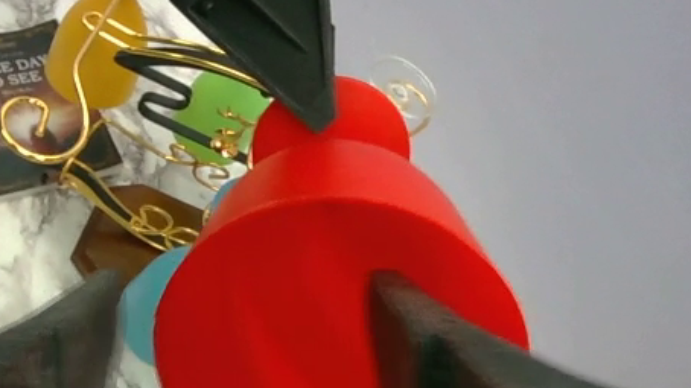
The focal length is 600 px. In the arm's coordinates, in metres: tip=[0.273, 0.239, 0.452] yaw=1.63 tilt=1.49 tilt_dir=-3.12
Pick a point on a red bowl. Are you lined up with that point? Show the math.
Red bowl: at (264, 359)
Where the gripper would land if lowered straight down: (244, 280)
Offset right in the image ≈ 0.005 m
Offset up in the image ≈ -0.019 m
Image right, in the arm's axes = (cos(yaw), sin(yaw)) = (cos(1.63), sin(1.63)) = (-0.059, 0.998)
Image up, in the arm's axes = (-sin(yaw), cos(yaw)) = (-0.998, -0.059)
Move = offset right × image right + offset up × image up = 0.005 × (-0.059, 0.998) + (-0.019) × (-0.998, -0.059) = (0.019, 0.006) m
Goal = tip + move = (0.273, 0.239) + (0.019, 0.006) = (0.292, 0.245) m
Distance to move = √(0.019² + 0.006²) = 0.01992 m
Lined up (within 0.02 m)? 0.01992 < 0.02, so yes
